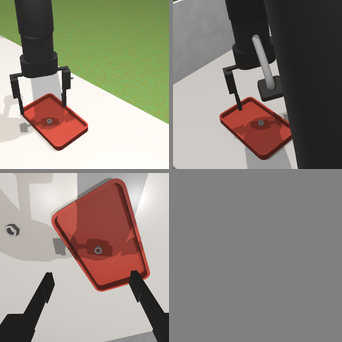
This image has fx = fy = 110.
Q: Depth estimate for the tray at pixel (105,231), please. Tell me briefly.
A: Around 7.3 inches.
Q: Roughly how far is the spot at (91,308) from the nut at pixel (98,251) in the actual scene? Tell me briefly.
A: About 7.6 inches apart.
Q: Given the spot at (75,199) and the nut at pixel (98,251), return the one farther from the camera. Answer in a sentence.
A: The nut at pixel (98,251) sits farther back.
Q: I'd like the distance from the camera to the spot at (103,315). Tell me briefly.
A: 13.1 inches from the camera.
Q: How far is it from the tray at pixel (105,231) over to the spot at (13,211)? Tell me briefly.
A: Approximately 6.2 inches.
